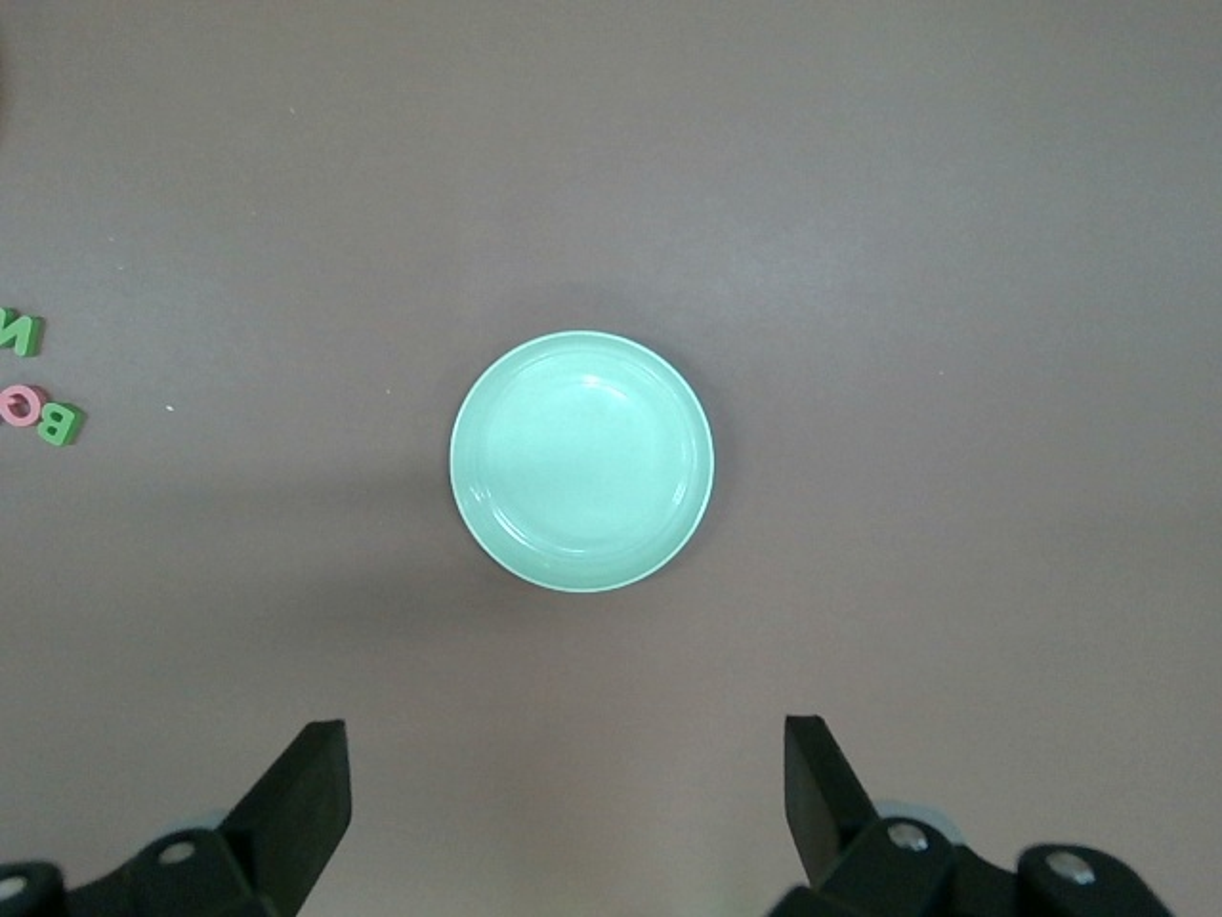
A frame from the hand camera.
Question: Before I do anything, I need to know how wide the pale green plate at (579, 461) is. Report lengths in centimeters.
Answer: ~19.8 centimeters

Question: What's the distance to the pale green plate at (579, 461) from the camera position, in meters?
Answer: ~0.573 meters

